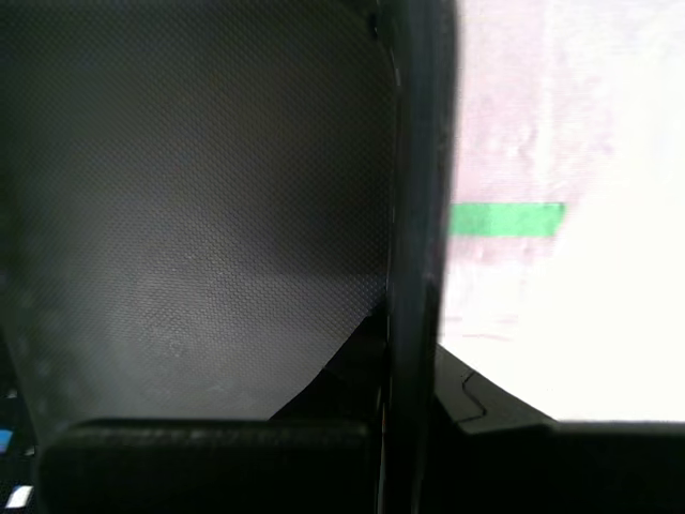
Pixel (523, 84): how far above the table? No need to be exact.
Its height is 0 centimetres.
